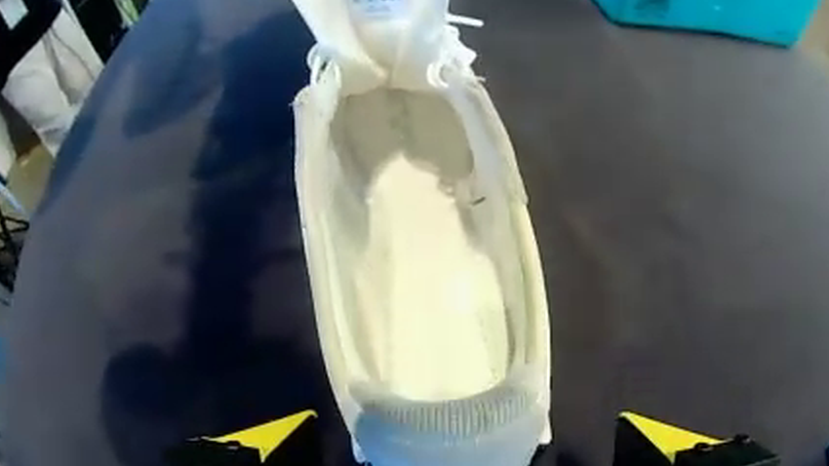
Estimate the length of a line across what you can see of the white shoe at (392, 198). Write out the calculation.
True span: about 7.4 cm
Opposite edges: (300, 214), (521, 178)
Apparent span = sqrt((521 - 300)^2 + (214 - 178)^2) = 224 px
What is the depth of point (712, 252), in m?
0.228
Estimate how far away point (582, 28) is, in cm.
33.0
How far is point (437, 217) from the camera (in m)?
0.216
